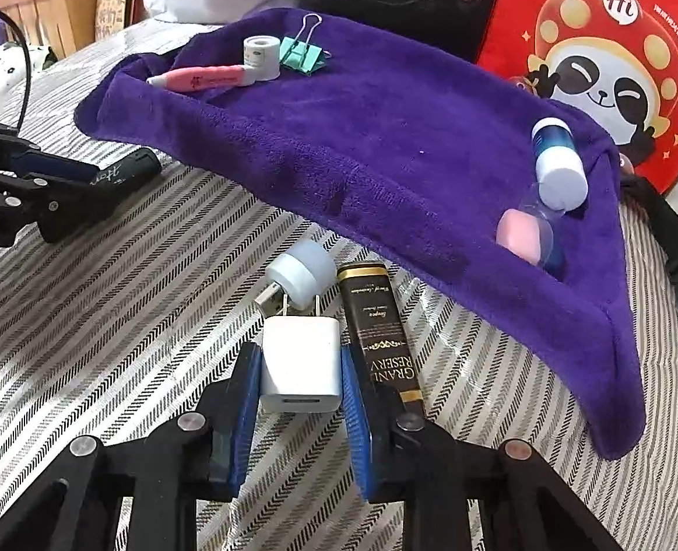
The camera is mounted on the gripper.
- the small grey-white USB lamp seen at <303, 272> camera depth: 13.7 centimetres
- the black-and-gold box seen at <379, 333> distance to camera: 13.7 centimetres
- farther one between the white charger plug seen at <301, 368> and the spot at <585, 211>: The spot at <585, 211>
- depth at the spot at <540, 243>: 16.2 centimetres
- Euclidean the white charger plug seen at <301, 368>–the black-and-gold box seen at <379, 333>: 4.2 centimetres
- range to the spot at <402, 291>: 16.1 centimetres
